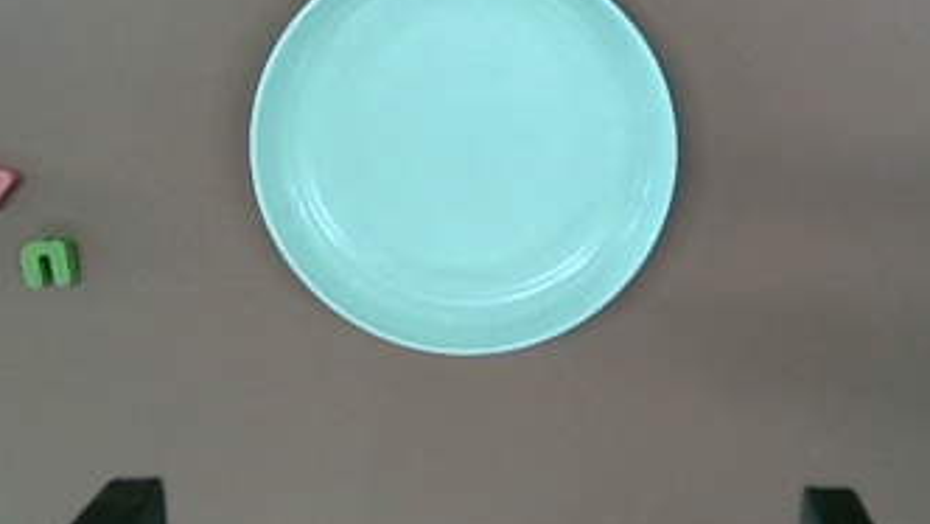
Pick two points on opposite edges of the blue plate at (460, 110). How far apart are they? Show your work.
Actual span ≈ 20.0 cm
Edges: (317, 294), (610, 1)
Span in the image = √((610 - 317)² + (294 - 1)²) = 414 px
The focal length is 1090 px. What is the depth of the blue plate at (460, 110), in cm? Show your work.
Distance = focal length × actual span / span in the image = 1090 × 20.0 / 414 = 52.7 cm
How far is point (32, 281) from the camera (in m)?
0.540
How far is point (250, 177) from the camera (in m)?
0.536
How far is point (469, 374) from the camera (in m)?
0.556
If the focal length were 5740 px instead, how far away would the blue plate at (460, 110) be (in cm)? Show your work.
Distance = focal length × actual span / span in the image = 5740 × 20.0 / 414 = 277.3 cm
